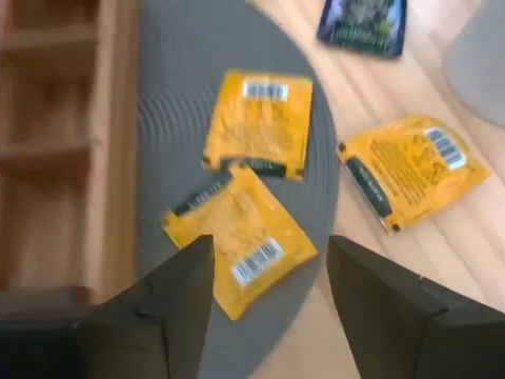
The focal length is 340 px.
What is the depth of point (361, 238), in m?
0.207
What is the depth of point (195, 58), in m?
0.257
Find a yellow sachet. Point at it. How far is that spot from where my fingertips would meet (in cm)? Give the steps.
Where the fingertips would meet: pixel (275, 249), depth: about 10.9 cm
Yellow sachet: pixel (243, 237), depth: about 20.1 cm
Ahead = object depth - fingertip depth = 20.1 - 10.9 = 9.2 cm
Right of the fingertips: about -1.0 cm
Down from the fingertips: about 0.8 cm
Total distance = sqrt(ahead^2 + right^2 + down^2) = sqrt(9.2^2 + (-1.0)^2 + 0.8^2) = 9.3 cm
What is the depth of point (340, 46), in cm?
25.9
